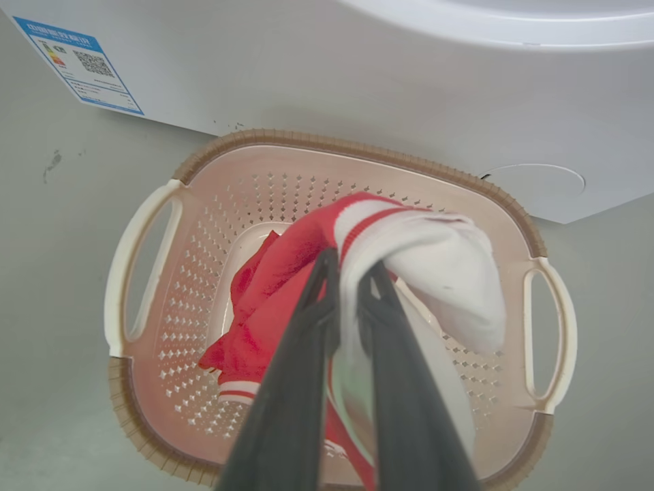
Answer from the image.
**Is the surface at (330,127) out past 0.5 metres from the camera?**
no

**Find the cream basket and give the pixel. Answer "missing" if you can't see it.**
(195,225)

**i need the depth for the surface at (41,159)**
0.416 metres

